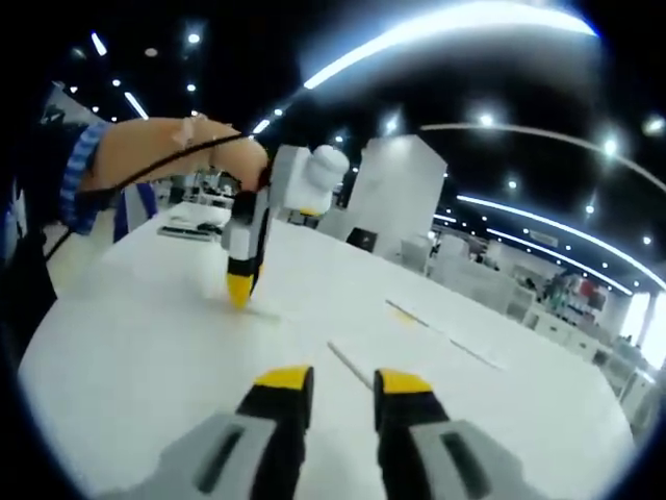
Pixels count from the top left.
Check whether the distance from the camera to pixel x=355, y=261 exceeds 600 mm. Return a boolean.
True
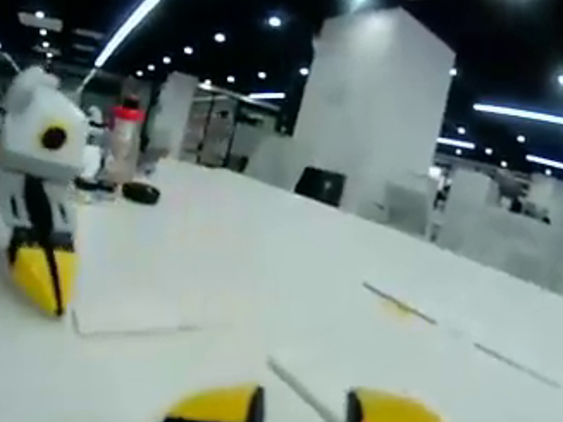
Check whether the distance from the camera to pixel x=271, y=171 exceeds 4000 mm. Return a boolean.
False
